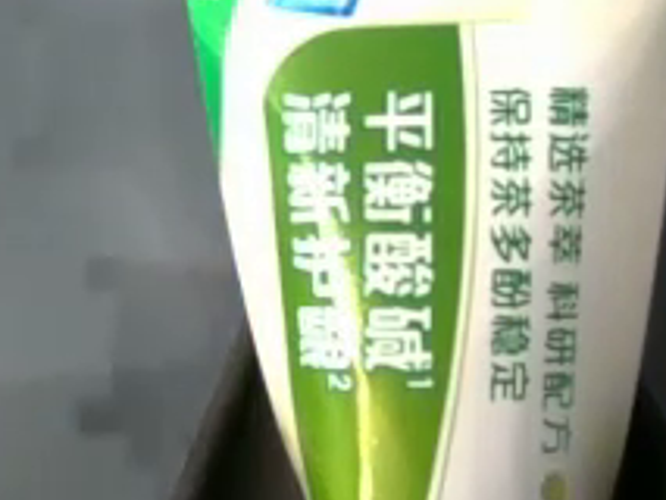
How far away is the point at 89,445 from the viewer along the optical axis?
5.62 inches

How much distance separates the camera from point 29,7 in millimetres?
151

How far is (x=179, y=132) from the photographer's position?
0.511ft

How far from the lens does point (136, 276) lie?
0.491 feet

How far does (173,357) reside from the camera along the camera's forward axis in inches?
5.89

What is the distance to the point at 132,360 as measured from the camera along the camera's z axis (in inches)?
5.80

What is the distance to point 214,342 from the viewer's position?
0.499 ft

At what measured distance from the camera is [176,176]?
0.154 metres
